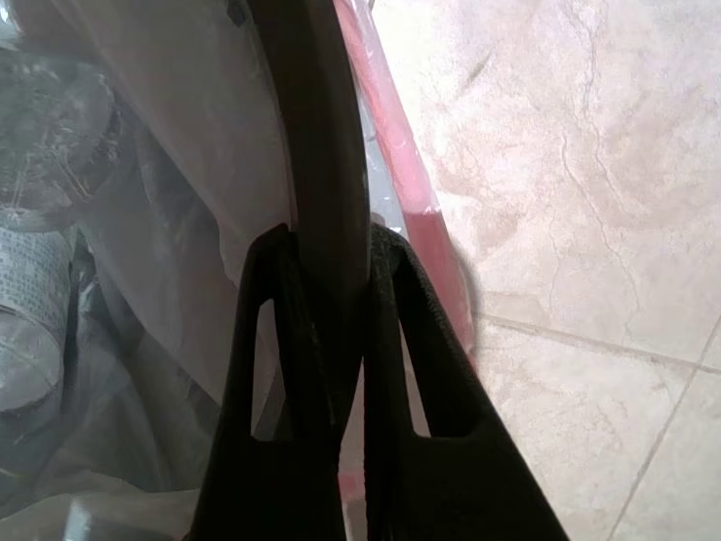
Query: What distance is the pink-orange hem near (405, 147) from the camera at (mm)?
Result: About 400 millimetres from the camera.
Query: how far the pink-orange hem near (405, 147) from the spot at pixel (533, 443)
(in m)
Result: Estimated: 0.250 metres.
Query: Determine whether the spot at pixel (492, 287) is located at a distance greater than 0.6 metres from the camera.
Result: No
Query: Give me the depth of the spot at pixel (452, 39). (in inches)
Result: That's 15.0 inches.
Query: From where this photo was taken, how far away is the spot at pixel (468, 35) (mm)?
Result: The depth is 382 millimetres.
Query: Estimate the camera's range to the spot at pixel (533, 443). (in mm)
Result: Estimated at 494 millimetres.
